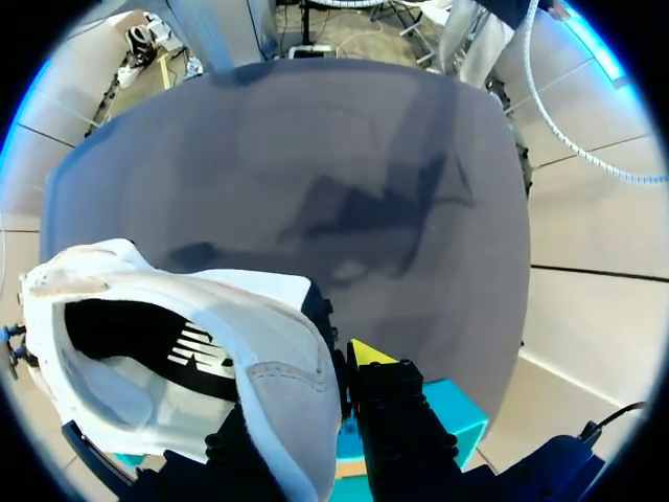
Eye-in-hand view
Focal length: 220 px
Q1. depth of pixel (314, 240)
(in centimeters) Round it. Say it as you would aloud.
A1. thirty-one centimetres

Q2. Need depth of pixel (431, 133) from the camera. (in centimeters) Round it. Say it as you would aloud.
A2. thirty-two centimetres

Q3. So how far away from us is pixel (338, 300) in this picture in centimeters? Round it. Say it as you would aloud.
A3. thirty-two centimetres

